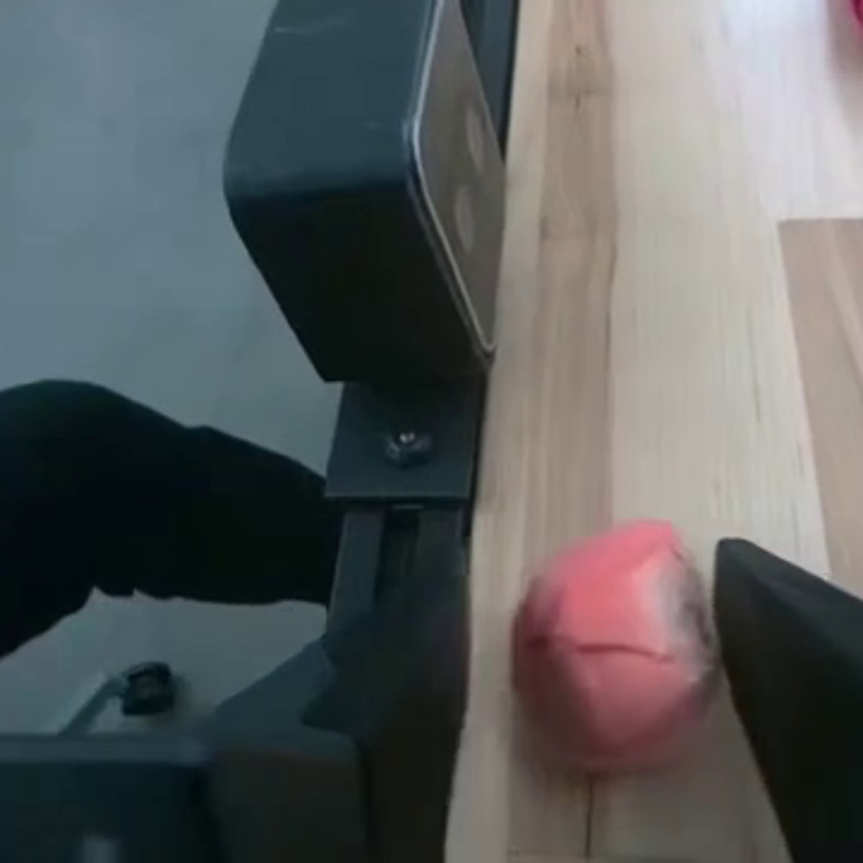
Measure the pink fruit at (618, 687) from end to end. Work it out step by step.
Physical size ≈ 3.0 cm
Endpoints: (589, 541), (635, 769)
Size in pixels = √((635 - 589)² + (769 - 541)²) = 233 px
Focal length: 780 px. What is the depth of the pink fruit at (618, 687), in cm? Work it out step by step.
Depth = focal length × physical size / size in pixels = 780 × 3.0 / 233 = 10.0 cm
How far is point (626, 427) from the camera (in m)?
0.133
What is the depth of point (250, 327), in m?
1.085
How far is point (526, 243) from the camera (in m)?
0.157
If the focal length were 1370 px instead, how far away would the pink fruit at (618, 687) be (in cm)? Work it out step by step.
Depth = focal length × physical size / size in pixels = 1370 × 3.0 / 233 = 17.6 cm
